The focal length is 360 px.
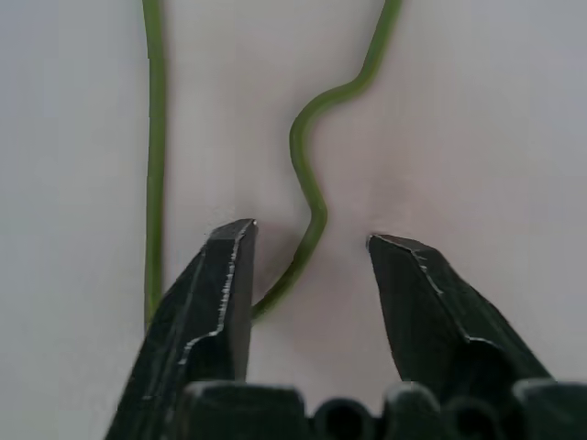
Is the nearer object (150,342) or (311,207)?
(150,342)

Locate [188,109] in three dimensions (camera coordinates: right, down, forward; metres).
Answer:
(-0.030, -0.032, 0.106)

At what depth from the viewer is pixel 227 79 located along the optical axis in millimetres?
106

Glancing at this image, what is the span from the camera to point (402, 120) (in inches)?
4.25

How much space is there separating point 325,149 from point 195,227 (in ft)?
0.147

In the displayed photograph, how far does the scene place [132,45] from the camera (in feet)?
0.341

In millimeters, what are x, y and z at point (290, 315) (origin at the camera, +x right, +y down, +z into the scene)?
(0, 28, 106)

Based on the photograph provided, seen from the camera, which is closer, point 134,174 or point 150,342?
point 150,342

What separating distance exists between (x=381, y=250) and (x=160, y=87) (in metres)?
0.077

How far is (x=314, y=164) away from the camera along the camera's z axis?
108 millimetres

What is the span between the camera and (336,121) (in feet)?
0.351

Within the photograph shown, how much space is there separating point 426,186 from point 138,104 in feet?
0.293

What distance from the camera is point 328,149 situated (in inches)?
4.23

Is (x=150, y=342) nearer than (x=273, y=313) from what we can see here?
Yes

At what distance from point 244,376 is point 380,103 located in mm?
83

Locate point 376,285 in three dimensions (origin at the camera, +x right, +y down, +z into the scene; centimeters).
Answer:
(2.6, 2.0, 10.9)

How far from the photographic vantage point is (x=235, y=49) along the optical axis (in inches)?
4.17

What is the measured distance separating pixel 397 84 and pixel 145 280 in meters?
0.095

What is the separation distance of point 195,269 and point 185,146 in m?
0.050

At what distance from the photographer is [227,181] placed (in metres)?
0.108

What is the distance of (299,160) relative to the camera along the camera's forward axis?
0.106 meters
